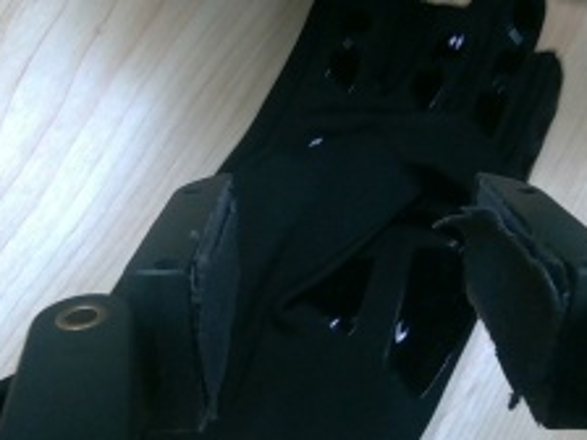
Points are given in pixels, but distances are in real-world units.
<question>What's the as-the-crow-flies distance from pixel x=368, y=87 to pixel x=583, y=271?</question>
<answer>138 millimeters</answer>
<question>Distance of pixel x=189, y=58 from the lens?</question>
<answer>About 213 millimeters from the camera.</answer>
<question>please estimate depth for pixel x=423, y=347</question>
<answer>169 millimeters, roughly.</answer>
